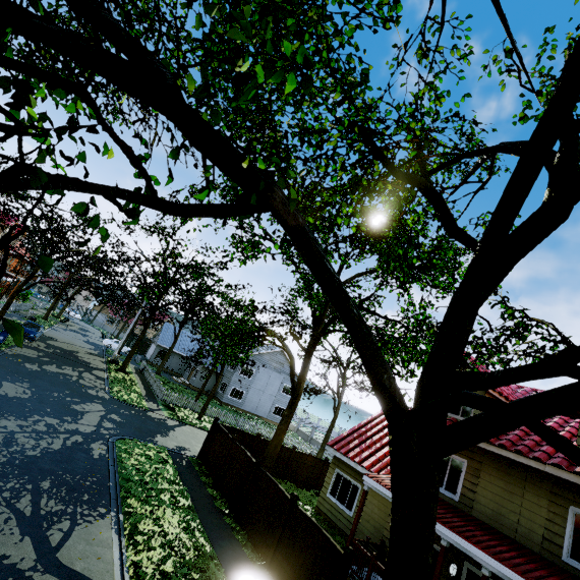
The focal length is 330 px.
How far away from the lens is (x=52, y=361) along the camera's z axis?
24981 millimetres

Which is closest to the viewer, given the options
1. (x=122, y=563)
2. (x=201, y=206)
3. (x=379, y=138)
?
(x=201, y=206)

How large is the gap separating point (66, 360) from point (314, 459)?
21.9 metres

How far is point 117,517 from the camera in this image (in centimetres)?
996

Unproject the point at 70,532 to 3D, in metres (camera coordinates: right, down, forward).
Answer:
(-5.59, 6.18, 8.44)

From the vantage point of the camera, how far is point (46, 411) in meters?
15.2

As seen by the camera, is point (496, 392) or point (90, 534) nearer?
point (90, 534)

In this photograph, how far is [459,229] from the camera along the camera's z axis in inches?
230

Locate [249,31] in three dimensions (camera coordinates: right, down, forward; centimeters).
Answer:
(-29, -185, 229)

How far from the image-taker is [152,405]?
25.5m

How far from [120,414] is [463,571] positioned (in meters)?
18.3

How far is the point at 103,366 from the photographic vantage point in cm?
3233

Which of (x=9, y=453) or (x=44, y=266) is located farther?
(x=9, y=453)

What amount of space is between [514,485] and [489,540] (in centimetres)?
203

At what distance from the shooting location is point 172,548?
31.3 feet

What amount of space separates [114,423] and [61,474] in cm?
733

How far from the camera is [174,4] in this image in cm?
1895

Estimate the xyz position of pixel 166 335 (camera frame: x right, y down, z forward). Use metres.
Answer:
(-19.08, 6.95, 50.35)

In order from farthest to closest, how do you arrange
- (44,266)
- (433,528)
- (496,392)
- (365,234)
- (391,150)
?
1. (365,234)
2. (496,392)
3. (391,150)
4. (433,528)
5. (44,266)

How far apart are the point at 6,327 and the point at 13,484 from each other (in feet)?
37.2

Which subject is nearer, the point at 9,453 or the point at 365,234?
the point at 9,453

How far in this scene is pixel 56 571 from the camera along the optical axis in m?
7.14

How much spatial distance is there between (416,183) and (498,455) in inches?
409
